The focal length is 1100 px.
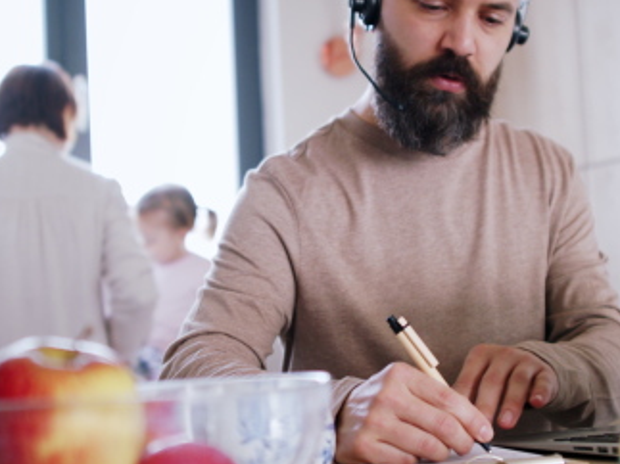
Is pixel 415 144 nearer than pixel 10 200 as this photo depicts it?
Yes

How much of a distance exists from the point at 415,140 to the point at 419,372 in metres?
0.60

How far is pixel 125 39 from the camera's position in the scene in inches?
158

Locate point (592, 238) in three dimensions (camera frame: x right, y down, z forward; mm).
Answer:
(428, 10, 1650)

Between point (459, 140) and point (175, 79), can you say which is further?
point (175, 79)

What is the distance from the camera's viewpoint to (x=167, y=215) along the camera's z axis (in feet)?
11.6

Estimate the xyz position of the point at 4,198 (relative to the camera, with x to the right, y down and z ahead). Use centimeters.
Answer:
(-71, -8, 258)

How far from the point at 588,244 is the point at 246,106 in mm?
2681

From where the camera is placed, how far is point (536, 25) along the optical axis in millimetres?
3959

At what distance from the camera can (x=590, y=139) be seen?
3689 millimetres

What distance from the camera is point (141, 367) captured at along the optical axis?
3.13 metres

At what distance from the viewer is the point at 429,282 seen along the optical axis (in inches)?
61.3

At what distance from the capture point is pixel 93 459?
48 cm

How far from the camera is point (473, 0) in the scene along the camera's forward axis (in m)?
1.49

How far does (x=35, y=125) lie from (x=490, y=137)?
4.39ft

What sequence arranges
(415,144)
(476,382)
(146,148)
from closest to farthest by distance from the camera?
(476,382)
(415,144)
(146,148)

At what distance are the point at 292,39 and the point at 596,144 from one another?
3.91 ft

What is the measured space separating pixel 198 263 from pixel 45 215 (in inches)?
41.1

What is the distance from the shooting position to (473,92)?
60.2 inches

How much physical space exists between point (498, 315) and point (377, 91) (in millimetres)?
365

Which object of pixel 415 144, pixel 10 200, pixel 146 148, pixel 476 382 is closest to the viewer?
pixel 476 382

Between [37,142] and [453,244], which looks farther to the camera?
[37,142]

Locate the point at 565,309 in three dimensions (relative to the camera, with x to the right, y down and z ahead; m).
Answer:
(0.37, 0.11, 1.58)
